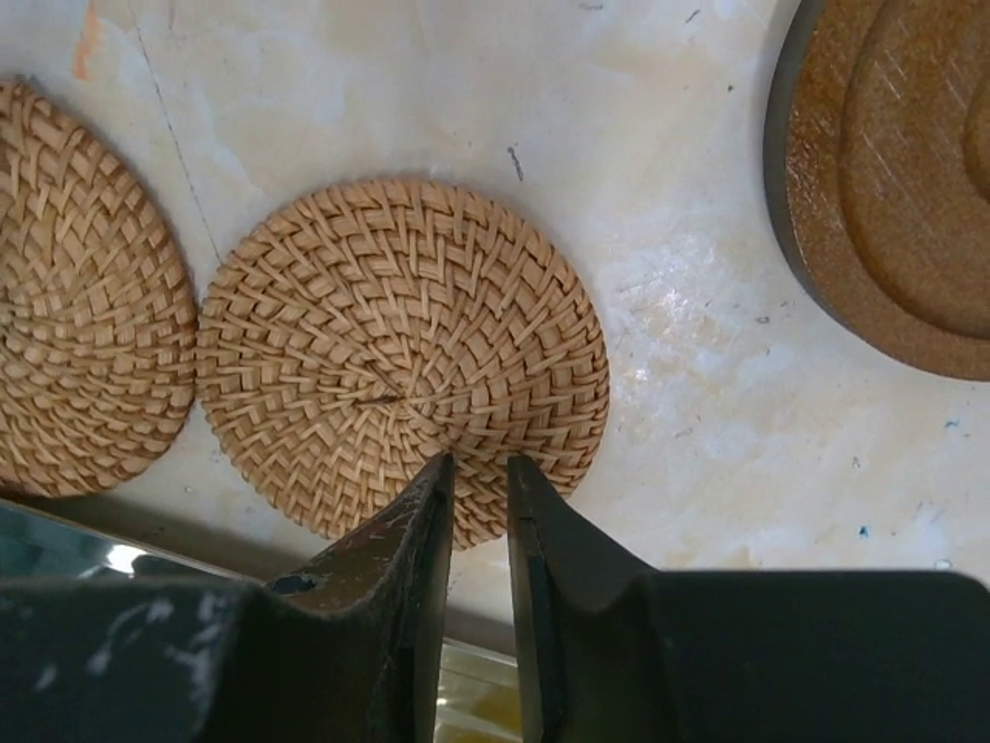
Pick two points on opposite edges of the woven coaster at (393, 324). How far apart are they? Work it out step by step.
Real span ≈ 9.7 cm
Opposite edges: (198, 344), (606, 378)
Apparent span = sqrt((606 - 198)^2 + (378 - 344)^2) = 409 px
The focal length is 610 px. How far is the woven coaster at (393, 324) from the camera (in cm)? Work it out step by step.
Distance from the camera = focal length * real span / apparent span = 610 * 9.7 / 409 = 14.5 cm
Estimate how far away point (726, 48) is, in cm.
11.8
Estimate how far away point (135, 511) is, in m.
0.17
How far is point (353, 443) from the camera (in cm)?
15.2
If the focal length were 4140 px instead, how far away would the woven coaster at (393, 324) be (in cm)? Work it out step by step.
Distance from the camera = focal length * real span / apparent span = 4140 * 9.7 / 409 = 98.2 cm
